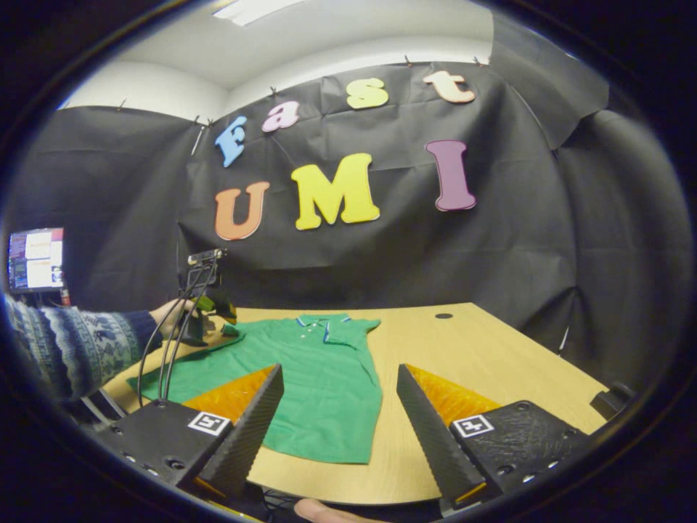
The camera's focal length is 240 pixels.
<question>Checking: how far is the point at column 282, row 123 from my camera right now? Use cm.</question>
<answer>94.8</answer>
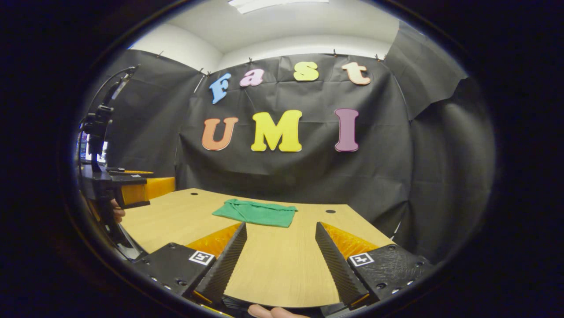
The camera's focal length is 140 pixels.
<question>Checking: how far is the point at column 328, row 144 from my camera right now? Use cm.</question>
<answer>80.8</answer>
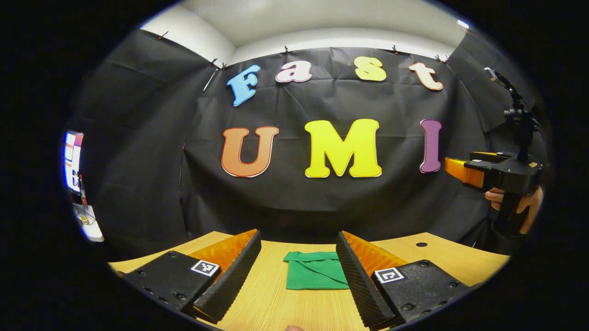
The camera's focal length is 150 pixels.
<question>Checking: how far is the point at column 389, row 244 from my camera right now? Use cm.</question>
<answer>43.6</answer>
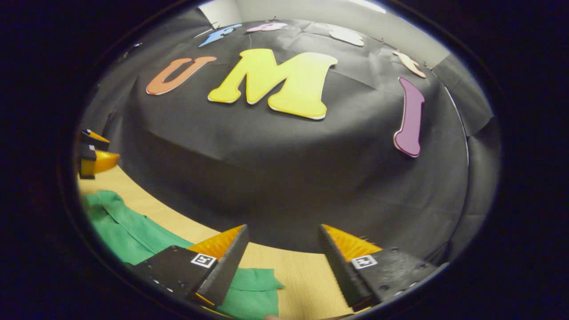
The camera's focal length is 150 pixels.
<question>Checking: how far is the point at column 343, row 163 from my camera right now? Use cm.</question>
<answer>30.0</answer>
